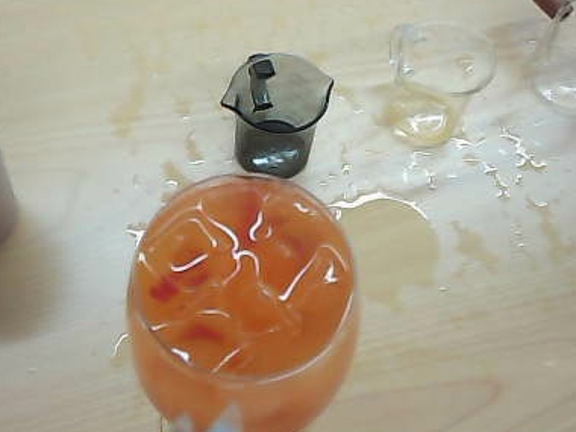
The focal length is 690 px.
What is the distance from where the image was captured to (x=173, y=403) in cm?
20.3

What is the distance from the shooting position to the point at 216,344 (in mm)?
191

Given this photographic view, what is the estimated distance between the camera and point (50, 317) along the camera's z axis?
1.273 feet

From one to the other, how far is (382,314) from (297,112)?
134 millimetres

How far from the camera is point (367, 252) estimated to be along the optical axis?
0.425 meters

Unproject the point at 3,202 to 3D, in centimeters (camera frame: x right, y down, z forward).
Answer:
(-16.0, -0.8, 38.2)

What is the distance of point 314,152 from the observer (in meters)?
0.456

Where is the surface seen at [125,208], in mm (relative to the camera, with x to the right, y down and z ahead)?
(-101, -5, 424)

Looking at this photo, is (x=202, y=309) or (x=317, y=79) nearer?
(x=202, y=309)

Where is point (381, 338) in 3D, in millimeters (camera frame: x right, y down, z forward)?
(53, 70, 400)

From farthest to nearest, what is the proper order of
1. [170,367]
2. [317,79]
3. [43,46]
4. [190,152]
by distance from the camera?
[43,46], [190,152], [317,79], [170,367]

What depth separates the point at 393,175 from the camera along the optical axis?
45.3 centimetres

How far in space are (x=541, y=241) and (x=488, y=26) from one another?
0.180 metres

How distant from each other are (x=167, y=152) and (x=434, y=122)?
7.22 inches

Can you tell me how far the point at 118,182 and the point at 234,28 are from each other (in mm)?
152

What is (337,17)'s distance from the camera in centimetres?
51.5

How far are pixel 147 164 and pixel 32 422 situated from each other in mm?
168

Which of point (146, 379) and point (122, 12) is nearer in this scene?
point (146, 379)

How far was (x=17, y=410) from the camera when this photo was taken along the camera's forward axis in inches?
14.31

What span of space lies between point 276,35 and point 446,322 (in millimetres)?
238

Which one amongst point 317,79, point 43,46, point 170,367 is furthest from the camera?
point 43,46

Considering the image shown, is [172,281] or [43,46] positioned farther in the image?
[43,46]

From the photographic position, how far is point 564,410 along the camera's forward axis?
1.283 feet
